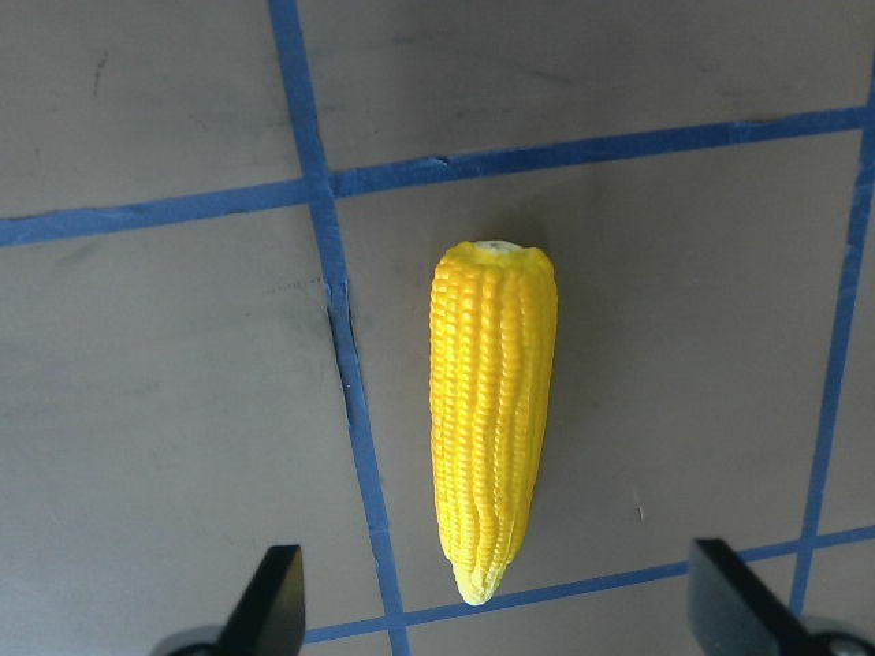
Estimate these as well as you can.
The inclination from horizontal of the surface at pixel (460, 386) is 36°.
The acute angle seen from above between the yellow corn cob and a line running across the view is 89°.
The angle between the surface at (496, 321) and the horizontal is 8°.
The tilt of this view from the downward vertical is 24°.
